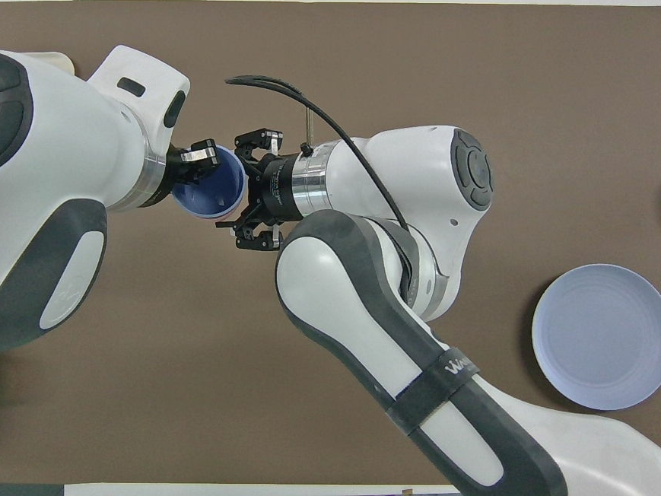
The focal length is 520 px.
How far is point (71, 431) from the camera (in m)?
0.815
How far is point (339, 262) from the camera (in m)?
0.371
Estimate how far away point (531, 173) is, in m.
0.874
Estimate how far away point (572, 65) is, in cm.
88.5
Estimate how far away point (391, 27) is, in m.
0.893
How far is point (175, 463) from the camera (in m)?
0.816
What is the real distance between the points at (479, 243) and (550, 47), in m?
0.361
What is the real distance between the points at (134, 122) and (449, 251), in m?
0.269
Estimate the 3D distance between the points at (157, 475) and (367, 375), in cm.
59.7
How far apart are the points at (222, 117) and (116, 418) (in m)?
0.514
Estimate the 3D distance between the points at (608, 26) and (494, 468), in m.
0.863
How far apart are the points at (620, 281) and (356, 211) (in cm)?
59.5
